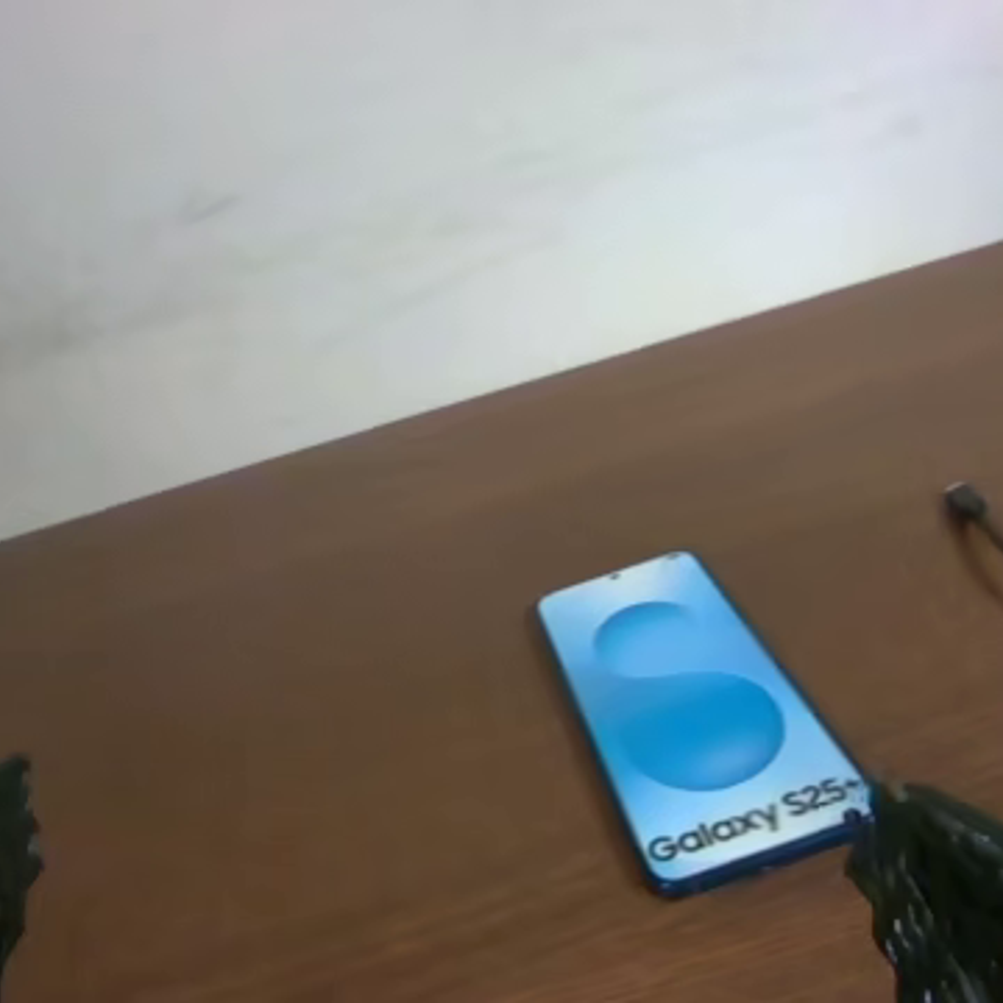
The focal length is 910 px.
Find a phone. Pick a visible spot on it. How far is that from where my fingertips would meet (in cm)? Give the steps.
Where the fingertips would meet: at (455, 823), depth: about 9.5 cm
Phone: at (731, 770), depth: about 30.0 cm
Forward = object depth - fingertip depth = 30.0 - 9.5 = 20.5 cm
Right of the fingertips: about 9.0 cm
Down from the fingertips: about 5.5 cm
Distance = sqrt(forward^2 + right^2 + down^2) = sqrt(20.5^2 + 9.0^2 + 5.5^2) = 23.1 cm
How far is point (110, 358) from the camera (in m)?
0.58
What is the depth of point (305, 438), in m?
0.63
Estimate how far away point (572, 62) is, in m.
0.55
